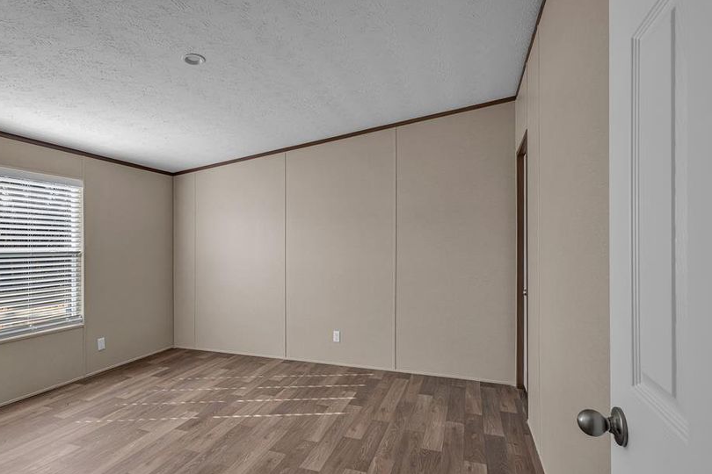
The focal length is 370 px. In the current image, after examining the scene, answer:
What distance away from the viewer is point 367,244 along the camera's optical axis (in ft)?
13.2

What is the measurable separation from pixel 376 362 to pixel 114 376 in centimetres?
279

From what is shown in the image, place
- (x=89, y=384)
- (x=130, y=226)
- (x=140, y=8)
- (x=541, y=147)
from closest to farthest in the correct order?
1. (x=140, y=8)
2. (x=541, y=147)
3. (x=89, y=384)
4. (x=130, y=226)

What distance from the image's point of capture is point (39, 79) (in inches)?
92.6

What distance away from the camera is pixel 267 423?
2805mm

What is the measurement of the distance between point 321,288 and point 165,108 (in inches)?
92.0

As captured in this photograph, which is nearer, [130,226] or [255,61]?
[255,61]

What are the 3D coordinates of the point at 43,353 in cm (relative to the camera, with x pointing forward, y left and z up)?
(341, 297, -111)

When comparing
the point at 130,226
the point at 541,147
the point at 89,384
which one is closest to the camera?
the point at 541,147

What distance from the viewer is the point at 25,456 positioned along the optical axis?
2.34 metres

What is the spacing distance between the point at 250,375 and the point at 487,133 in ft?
11.2

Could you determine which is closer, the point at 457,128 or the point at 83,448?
the point at 83,448

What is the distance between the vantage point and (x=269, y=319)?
4.46m

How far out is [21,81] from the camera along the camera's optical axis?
2354 millimetres

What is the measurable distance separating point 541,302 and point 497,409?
4.28 ft

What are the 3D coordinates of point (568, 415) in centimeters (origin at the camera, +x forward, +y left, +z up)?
(169, -94, -80)

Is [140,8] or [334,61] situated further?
[334,61]

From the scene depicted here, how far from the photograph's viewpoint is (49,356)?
11.4 feet

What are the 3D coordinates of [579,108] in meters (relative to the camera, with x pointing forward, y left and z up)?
(1.48, -0.86, 0.50)

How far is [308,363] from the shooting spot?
4183 mm

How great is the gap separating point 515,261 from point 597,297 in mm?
2318

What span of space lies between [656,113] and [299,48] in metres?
2.14

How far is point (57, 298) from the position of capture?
3.60 m
